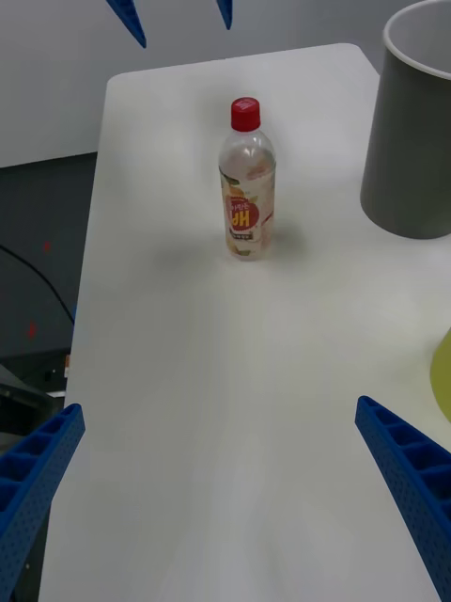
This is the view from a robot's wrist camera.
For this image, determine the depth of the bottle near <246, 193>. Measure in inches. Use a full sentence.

The bottle near <246, 193> has a depth from the camera of 16.2 in.

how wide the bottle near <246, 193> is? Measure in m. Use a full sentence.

Edge to edge, the bottle near <246, 193> spans 0.060 m.

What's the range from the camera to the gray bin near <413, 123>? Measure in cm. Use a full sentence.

Relative to the camera, the gray bin near <413, 123> sits at a depth of 41.5 cm.

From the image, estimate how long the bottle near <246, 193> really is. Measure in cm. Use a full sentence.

End to end, the bottle near <246, 193> spans about 20.0 cm.

